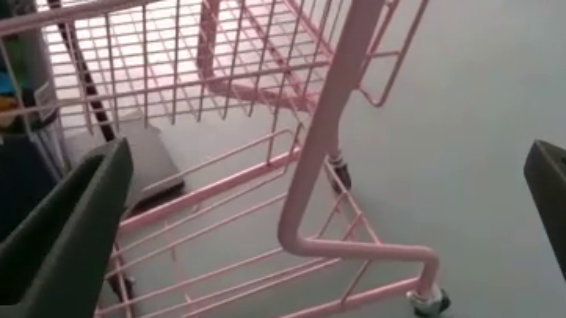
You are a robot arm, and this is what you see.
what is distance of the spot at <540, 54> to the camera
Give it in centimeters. Looks like 163.5 cm.
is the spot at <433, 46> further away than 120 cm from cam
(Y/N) Y
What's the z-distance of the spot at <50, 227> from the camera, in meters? It's 0.095 m away.
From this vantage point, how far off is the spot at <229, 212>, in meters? About 1.181 m from the camera.
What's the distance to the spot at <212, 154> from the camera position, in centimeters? 129.7 cm from the camera.
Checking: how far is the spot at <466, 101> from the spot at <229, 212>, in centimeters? About 77.8 cm.
